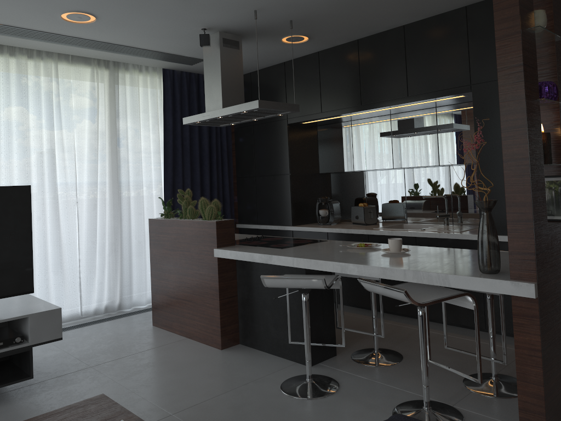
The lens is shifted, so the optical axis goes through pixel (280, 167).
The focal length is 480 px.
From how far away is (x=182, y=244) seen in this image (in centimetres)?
400

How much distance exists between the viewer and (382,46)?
14.3 feet

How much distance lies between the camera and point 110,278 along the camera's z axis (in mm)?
4884

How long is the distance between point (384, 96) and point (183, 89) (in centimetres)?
238

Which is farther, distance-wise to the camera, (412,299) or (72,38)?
(72,38)

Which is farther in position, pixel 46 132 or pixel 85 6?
pixel 46 132

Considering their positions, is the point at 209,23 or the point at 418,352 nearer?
the point at 418,352

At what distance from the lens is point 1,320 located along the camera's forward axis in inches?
112

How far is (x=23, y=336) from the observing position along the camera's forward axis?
2.92m

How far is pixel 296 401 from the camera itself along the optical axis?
2714mm

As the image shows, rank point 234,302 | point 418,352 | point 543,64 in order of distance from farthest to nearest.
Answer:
point 234,302
point 418,352
point 543,64

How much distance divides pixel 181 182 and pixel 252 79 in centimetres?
146

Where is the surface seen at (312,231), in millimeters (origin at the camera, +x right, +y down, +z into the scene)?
(326, 666, 5011)

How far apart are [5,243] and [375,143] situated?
3.42 m

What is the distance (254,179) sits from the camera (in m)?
5.66

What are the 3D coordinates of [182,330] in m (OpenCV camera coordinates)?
(-0.81, 1.35, 4.01)

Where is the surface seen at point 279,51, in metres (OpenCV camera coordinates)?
(-0.01, -1.16, 4.88)

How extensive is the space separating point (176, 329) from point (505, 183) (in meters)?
3.00

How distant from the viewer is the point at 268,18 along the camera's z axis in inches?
153

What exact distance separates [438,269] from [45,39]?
12.0ft

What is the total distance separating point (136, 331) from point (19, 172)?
1.77 m

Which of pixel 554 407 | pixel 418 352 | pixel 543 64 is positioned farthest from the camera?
pixel 418 352

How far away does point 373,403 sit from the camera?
8.67ft
